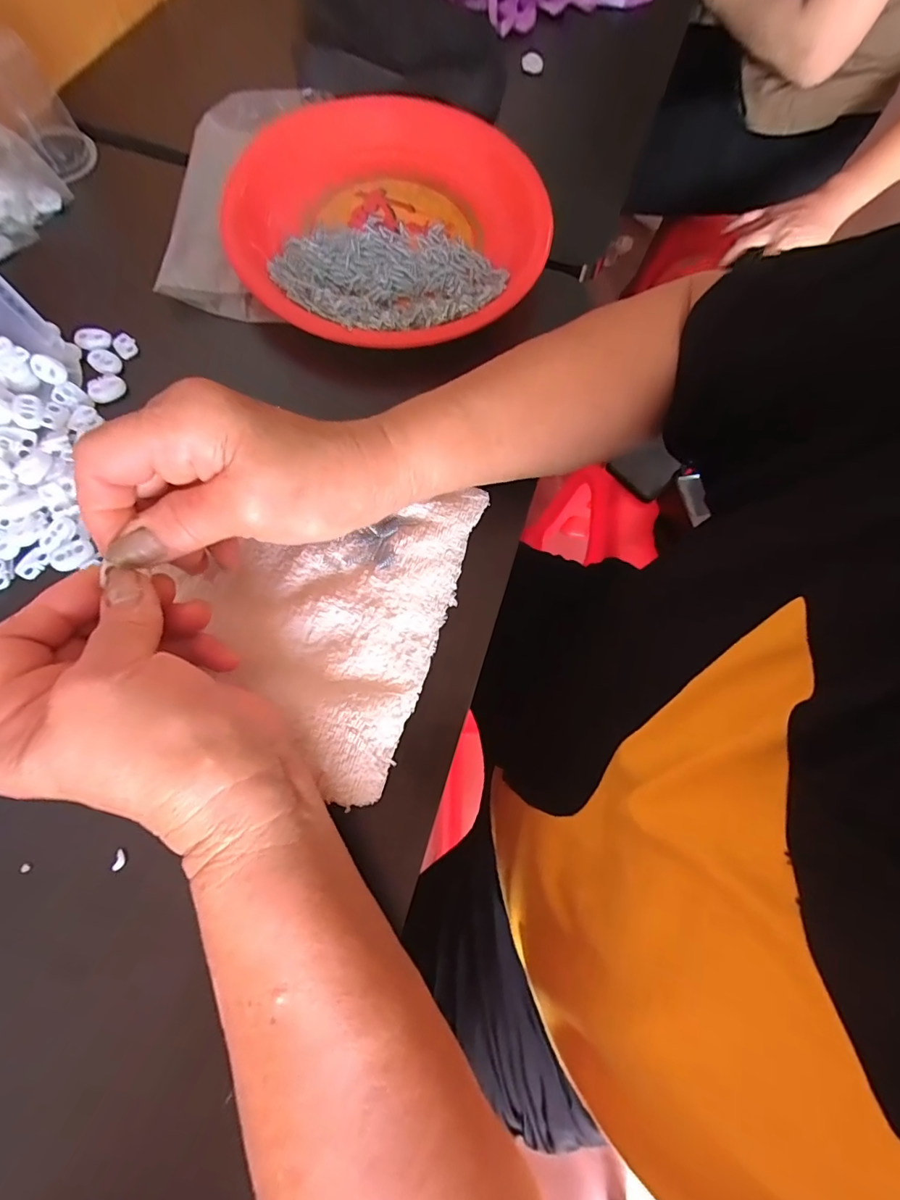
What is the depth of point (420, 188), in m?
0.338
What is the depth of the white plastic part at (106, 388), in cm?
31.9
